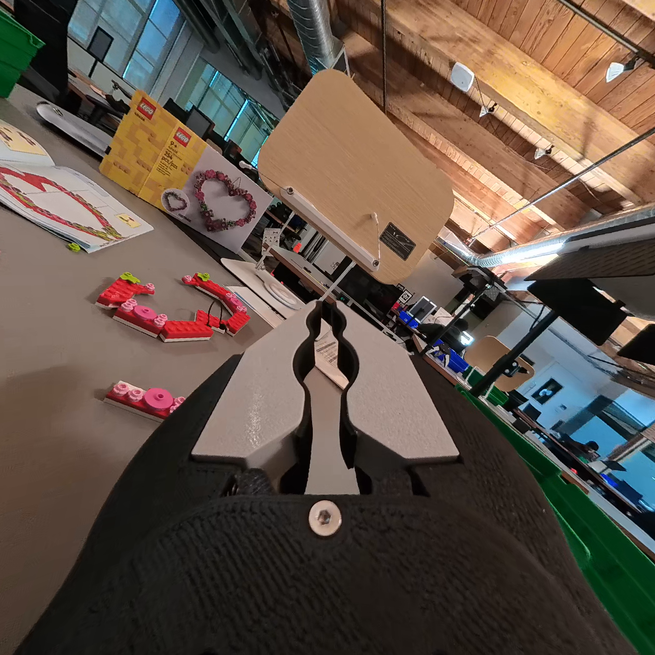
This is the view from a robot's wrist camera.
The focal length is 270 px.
From where this photo was taken, how far away is the surface at <381, 128>? Reply in plain English.
Answer: I'd estimate 49.1cm.
I'm trying to tell which is farther from the camera, the surface at <16, 288> or the surface at <543, 174>. Reply in plain English.
Answer: The surface at <543, 174> is further away.
What is the distance between the camera and the surface at <101, 244>? Reply in plain English.
Answer: The depth is 27.1cm.
Is the surface at <566, 506> farther from the camera than the surface at <609, 29>, or is it the other way around? Reply in plain English.
Answer: the surface at <609, 29>
